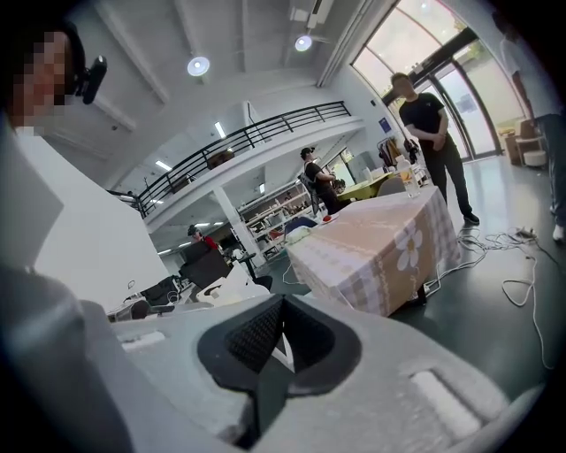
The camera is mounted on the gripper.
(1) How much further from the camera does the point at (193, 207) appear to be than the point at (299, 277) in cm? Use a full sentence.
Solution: The depth of the point at (193, 207) exceeds that of the point at (299, 277) by 237 cm.
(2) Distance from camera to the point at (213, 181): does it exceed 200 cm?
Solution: Yep
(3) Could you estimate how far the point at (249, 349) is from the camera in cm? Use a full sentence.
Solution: The distance between the lens and the point at (249, 349) is 6 cm.
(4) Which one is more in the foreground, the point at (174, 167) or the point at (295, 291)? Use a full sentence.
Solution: Depth-wise, of the point at (174, 167) and the point at (295, 291), the nearer is the point at (295, 291).
